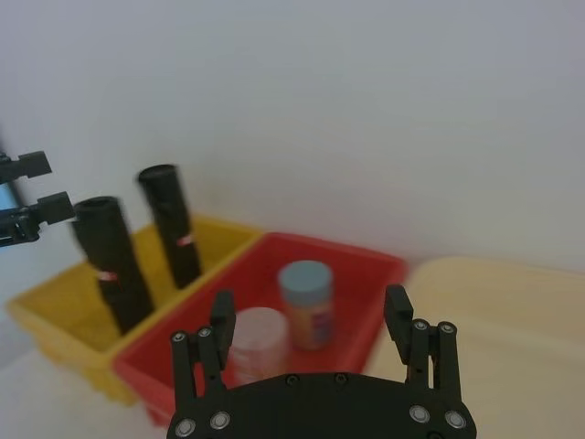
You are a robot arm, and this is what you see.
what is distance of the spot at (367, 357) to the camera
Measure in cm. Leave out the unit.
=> 28.5
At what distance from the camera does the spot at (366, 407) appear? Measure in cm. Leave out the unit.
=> 10.1
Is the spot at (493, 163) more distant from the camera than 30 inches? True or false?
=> False.
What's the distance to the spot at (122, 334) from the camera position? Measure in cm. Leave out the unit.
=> 38.0
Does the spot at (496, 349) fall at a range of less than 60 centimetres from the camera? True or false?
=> True.
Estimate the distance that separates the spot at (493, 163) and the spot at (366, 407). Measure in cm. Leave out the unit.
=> 28.8
